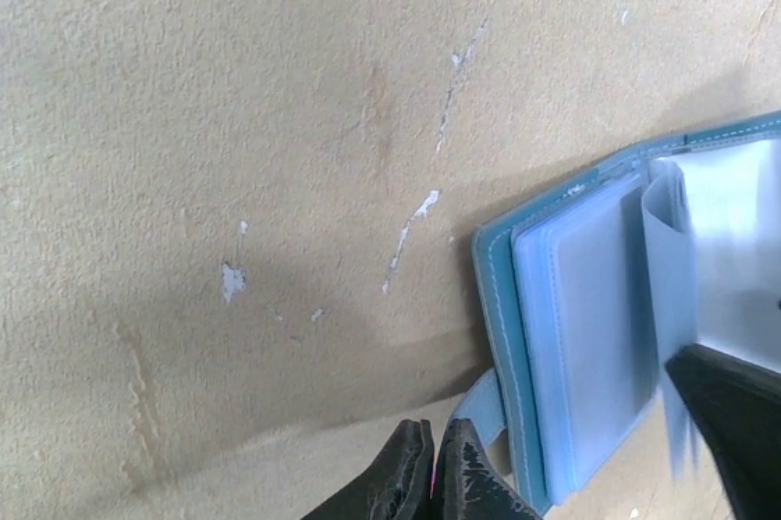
The horizontal offset in the image from the tool tip to the blue card holder @ <596, 257> is 0.046 m to the right.
The blue card holder @ <596, 257> lies ahead of the gripper tips, along the gripper axis, by 0.059 m.
